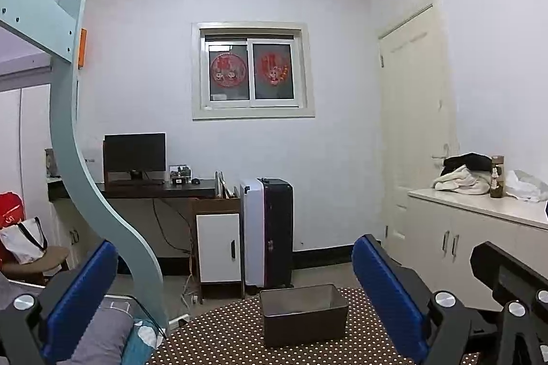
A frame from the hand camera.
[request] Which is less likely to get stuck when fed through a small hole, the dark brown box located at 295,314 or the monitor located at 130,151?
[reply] the dark brown box
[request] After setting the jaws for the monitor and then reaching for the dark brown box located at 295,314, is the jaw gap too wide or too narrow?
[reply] too wide
